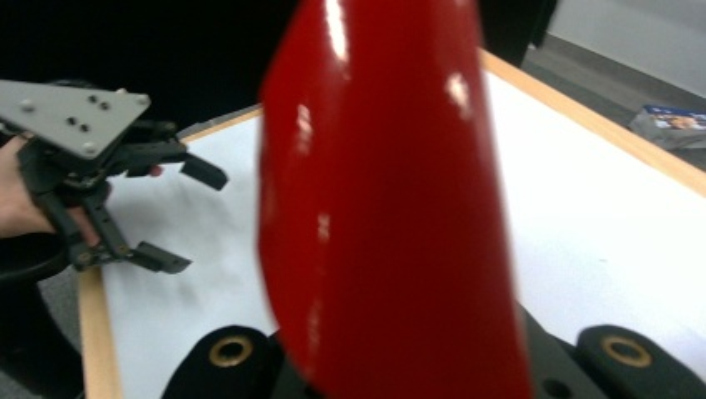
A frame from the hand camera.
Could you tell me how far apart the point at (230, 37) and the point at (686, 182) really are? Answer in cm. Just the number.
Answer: 61.8
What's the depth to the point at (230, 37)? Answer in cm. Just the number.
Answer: 57.9
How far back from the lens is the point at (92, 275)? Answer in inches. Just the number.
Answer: 13.5
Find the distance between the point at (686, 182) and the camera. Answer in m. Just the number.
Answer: 0.347
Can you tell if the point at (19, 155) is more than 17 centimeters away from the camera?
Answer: Yes.
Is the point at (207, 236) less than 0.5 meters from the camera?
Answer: Yes.
